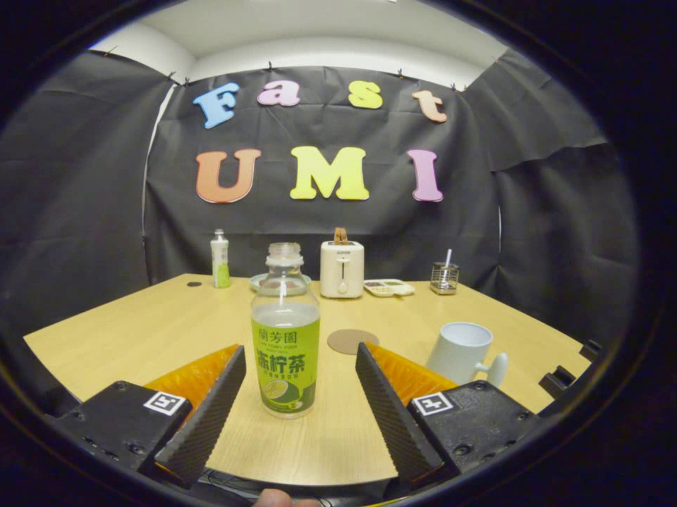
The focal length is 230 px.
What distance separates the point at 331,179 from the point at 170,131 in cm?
85.8

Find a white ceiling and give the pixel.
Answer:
(326, 28)

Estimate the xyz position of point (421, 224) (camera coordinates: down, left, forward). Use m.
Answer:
(-0.141, -0.363, 0.935)

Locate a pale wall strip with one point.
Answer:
(333,60)

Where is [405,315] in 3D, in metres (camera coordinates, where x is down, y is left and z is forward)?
(0.163, -0.160, 0.493)

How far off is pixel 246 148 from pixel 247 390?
98.3cm

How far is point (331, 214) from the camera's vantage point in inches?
35.15

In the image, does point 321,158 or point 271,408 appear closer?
point 271,408

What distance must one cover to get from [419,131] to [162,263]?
1.397 metres

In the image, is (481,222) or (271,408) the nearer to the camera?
(271,408)

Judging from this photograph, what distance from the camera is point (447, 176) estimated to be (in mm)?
927

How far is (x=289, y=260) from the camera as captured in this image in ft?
0.543

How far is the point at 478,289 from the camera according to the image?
966mm

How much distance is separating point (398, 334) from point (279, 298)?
31.3 centimetres

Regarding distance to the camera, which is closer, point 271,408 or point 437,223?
point 271,408

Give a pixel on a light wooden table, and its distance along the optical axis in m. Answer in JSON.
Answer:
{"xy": [165, 331], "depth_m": 0.307}

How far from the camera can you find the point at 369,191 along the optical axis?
0.901 meters

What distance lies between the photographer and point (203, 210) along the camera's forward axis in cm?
81.0

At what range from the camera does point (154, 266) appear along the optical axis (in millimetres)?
758

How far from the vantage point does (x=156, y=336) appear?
27.7 cm
